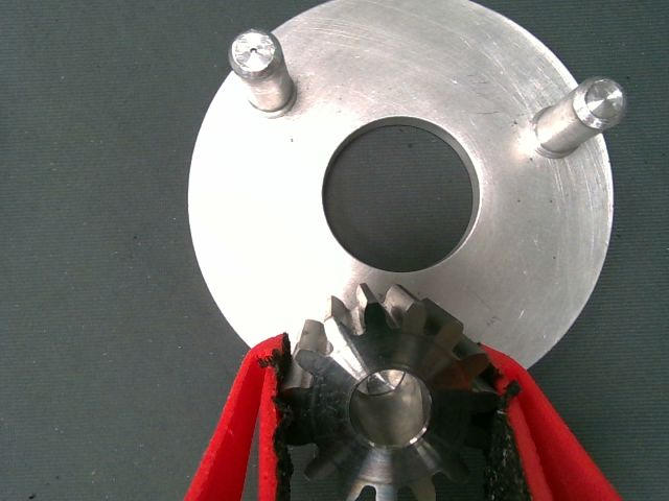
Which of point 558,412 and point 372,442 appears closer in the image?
point 372,442

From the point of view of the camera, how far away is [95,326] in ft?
0.433

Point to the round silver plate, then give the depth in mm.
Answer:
(272, 240), 125 mm

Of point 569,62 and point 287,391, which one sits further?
point 569,62

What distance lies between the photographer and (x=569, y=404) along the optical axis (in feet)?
0.431

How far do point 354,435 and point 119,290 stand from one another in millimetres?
97

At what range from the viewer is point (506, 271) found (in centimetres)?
12.5

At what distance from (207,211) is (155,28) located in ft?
0.219

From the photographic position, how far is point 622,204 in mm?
133

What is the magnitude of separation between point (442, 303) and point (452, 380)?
0.051m

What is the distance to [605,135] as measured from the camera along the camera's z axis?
13.4 centimetres

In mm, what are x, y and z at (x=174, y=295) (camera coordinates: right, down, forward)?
(-55, 13, 132)

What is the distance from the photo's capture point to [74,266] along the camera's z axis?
0.132 m

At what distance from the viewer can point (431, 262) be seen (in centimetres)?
13.1

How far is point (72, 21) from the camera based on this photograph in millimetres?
135

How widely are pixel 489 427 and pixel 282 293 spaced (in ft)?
0.228

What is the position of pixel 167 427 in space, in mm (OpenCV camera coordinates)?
(-56, 56, 131)

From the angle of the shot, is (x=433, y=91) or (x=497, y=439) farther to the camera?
(x=433, y=91)
